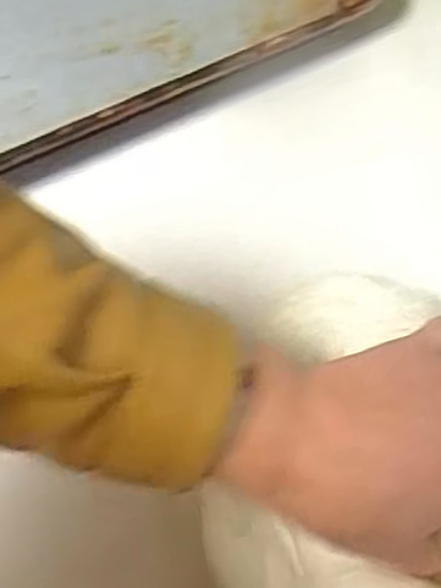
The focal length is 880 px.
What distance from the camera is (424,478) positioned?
0.332m

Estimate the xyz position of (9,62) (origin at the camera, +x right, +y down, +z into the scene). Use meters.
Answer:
(-0.158, -0.172, 0.647)

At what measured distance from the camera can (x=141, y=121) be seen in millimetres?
634

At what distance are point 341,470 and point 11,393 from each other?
0.120 meters

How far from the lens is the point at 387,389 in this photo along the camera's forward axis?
1.132 ft

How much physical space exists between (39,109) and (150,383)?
0.396m

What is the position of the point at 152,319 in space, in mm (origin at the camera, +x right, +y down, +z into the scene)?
(-24, 9, 313)

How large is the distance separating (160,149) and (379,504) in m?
0.349

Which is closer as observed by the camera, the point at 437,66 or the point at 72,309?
the point at 72,309

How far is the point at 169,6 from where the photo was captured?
0.677 metres

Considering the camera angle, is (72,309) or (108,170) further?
(108,170)

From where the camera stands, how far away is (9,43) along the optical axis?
2.147 ft

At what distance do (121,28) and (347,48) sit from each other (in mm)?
176

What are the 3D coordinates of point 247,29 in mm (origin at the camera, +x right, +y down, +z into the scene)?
(21, -203, 662)

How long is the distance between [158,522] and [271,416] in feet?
0.688

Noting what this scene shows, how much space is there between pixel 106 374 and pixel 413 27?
0.458m

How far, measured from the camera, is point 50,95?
0.645 metres

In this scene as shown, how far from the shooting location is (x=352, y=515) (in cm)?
33.0

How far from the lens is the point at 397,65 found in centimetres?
63.6

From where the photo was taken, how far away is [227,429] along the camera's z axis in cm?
31.5
